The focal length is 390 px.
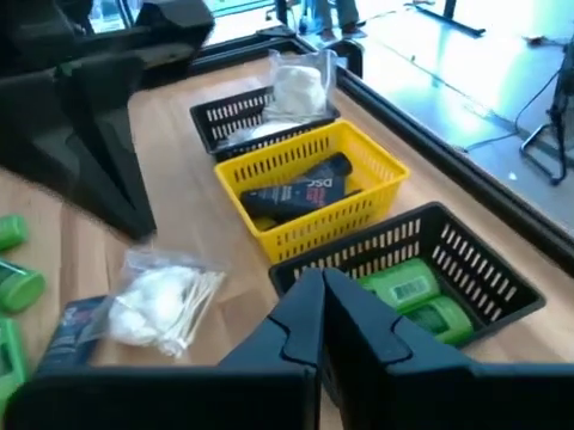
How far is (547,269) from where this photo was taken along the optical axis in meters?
0.32

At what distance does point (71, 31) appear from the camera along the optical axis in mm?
163

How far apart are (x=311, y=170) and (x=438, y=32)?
2.96 meters

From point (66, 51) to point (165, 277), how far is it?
203 mm

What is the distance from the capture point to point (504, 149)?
1786 millimetres

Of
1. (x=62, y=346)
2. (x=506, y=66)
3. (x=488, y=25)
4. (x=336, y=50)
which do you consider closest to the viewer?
(x=62, y=346)

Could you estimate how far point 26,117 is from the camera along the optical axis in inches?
5.71

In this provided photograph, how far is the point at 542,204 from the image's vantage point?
59.32 inches

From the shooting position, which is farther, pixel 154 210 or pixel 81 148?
pixel 154 210

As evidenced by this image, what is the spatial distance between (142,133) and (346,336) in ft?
1.77

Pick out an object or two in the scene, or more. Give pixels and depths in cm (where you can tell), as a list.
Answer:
- clear crinkly packet [300,83]
- yellow bin [379,190]: 33.7 cm
- black mesh bin [462,269]
- dark tube [300,189]: 37.7 cm

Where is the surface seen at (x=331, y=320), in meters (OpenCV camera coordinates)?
(0.010, 0.024, 0.087)

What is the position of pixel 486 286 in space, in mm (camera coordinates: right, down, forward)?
(148, 53, 286)

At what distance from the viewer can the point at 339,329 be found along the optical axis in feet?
0.27

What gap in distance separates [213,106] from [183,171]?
8.9 centimetres

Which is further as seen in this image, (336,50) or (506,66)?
(506,66)

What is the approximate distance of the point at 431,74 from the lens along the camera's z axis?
2.39 m

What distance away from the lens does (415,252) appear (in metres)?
0.33
